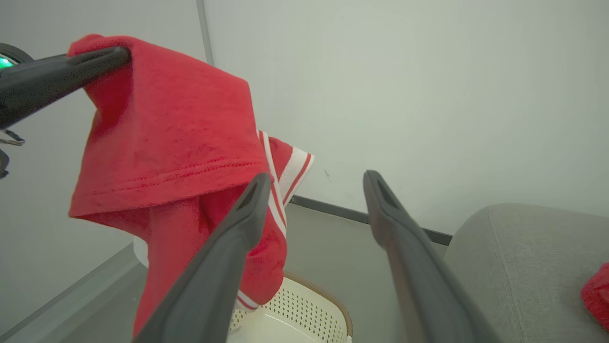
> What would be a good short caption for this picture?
Robot grippers handling laundry
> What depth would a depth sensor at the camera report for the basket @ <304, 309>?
565 millimetres
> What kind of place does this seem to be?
It looks like a plain indoor room with pale walls and a grey floor.
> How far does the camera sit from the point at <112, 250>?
700 millimetres
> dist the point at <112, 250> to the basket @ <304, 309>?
616 millimetres
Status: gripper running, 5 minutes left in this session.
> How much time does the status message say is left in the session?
It says there are 5 minutes left.
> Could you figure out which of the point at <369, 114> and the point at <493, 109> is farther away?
the point at <369, 114>
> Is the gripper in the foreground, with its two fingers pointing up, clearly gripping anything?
No, its fingers look open
